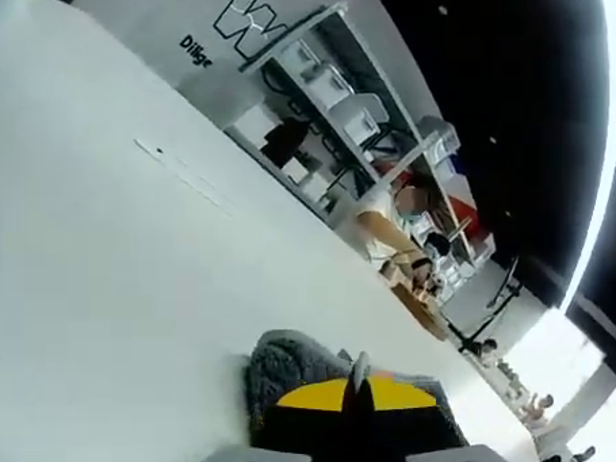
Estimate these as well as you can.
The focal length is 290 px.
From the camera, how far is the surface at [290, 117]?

Approx. 2.57m

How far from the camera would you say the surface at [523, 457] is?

Approx. 0.39m

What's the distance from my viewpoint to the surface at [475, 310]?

Approx. 4.57m

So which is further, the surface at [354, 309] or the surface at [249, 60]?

The surface at [249, 60]

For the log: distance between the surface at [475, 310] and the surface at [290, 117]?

Approx. 4.65m

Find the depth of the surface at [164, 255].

Approx. 0.16m

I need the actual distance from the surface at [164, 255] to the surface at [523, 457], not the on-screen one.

Approx. 0.85m

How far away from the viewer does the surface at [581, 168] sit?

Approx. 1.76m

